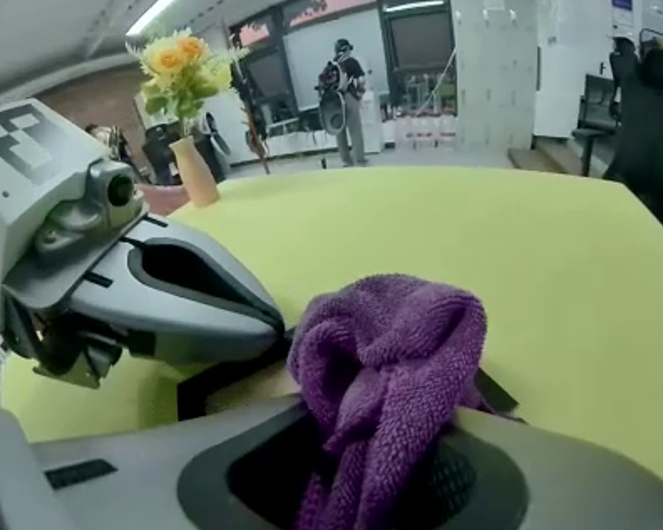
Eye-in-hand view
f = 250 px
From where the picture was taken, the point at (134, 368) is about 0.18 m away.
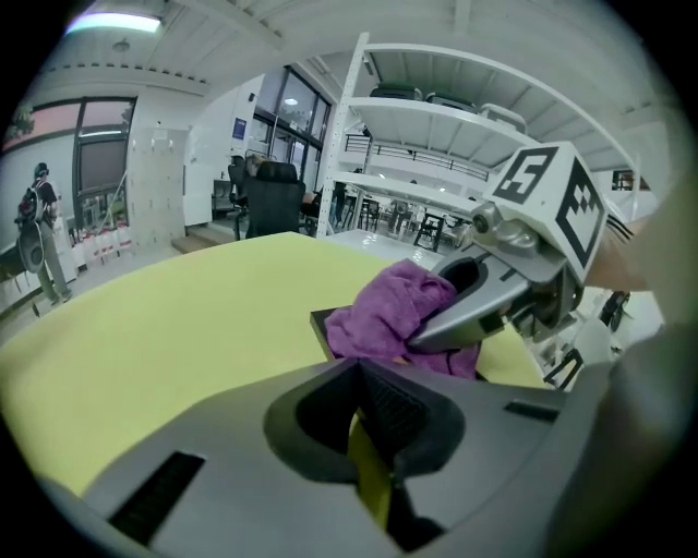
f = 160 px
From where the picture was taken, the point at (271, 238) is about 0.41 m away.
